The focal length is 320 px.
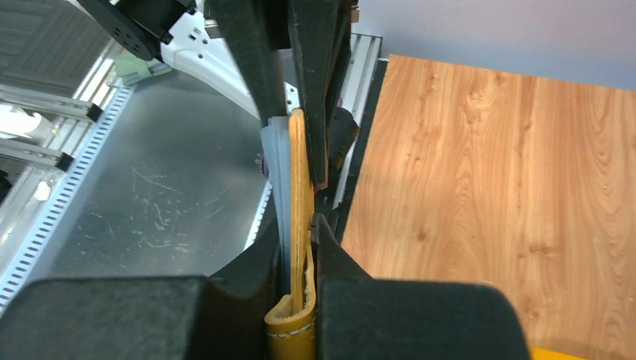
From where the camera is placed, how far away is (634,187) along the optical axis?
0.49 m

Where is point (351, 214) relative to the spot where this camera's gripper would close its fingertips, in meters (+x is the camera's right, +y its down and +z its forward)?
(0.063, 0.037, 0.363)

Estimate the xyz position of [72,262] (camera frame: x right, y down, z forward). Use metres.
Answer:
(-0.395, 0.138, 0.520)

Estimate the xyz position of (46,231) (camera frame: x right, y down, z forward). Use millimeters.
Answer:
(-461, 91, 547)

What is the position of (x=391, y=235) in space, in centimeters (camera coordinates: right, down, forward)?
(11.6, 8.7, 49.3)

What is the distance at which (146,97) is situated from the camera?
0.64 m

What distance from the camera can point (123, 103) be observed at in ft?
2.10

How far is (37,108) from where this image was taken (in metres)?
0.64

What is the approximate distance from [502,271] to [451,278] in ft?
0.24

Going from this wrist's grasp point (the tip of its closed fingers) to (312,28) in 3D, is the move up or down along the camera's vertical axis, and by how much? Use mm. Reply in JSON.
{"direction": "up", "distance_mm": 73}

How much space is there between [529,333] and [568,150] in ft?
0.98

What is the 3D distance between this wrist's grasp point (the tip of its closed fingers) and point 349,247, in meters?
0.36

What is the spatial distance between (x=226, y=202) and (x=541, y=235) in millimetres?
487

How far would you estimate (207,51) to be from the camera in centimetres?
36.8

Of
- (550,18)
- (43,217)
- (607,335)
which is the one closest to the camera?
(607,335)

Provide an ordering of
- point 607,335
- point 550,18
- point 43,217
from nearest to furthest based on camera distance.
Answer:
point 607,335, point 550,18, point 43,217

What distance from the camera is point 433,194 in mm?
513

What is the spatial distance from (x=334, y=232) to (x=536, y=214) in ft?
1.01

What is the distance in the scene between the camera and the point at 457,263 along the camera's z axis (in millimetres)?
468

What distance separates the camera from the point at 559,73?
0.59 metres

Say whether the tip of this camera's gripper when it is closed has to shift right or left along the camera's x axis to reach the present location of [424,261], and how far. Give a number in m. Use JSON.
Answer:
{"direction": "right", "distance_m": 0.168}

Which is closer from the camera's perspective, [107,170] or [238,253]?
[238,253]

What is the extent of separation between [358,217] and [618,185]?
1.313 feet

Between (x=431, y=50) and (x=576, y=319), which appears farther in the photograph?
(x=431, y=50)

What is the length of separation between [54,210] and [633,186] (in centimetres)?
94.7

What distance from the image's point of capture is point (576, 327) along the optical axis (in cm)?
42.3

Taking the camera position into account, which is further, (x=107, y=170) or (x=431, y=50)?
(x=431, y=50)
